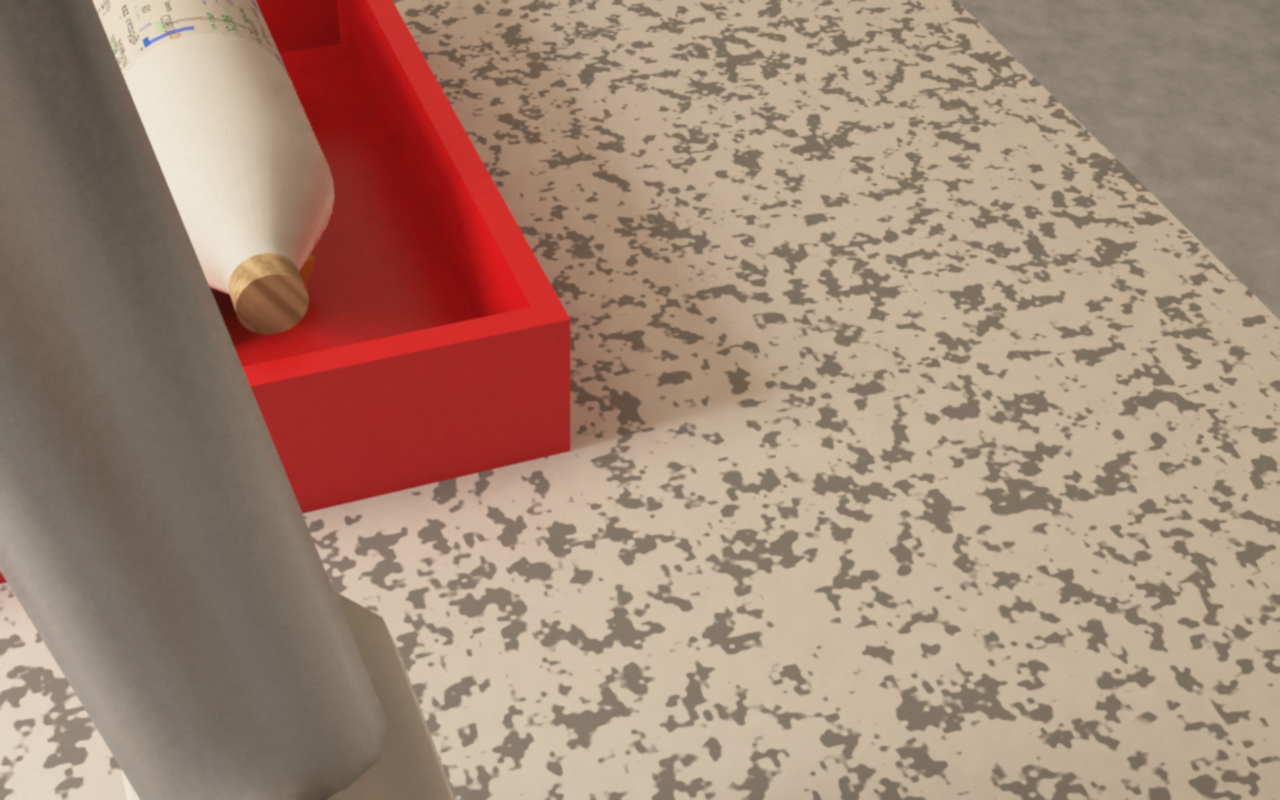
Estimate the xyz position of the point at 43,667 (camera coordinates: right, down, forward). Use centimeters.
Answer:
(-23.2, 10.4, 67.7)

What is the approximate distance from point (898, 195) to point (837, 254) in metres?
0.068

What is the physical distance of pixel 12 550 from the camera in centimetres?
37.2

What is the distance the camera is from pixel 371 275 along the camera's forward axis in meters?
0.871

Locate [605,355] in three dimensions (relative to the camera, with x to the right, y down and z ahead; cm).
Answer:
(-1.7, -2.1, 83.2)

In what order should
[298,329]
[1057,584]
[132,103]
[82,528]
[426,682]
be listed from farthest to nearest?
[298,329]
[1057,584]
[426,682]
[82,528]
[132,103]

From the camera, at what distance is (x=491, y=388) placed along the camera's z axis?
73.9 centimetres

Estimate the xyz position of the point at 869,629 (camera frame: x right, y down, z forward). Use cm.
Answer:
(9.3, 9.3, 70.3)

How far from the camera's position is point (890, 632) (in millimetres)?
702

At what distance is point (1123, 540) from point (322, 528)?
0.342m

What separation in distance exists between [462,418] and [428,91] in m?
0.206

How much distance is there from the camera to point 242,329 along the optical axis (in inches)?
32.89

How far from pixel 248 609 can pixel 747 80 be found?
69.3 centimetres

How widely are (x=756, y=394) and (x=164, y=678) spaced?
0.450 m

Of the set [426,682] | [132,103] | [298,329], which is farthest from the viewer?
[298,329]

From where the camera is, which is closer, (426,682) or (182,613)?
(182,613)

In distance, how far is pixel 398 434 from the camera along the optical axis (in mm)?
737

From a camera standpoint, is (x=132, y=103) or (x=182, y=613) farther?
(x=182, y=613)

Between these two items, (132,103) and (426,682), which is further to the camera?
(426,682)

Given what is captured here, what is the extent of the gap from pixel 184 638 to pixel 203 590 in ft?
0.045

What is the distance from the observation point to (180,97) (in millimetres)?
761

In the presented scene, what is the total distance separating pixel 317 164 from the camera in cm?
76.7

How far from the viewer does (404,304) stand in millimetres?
854
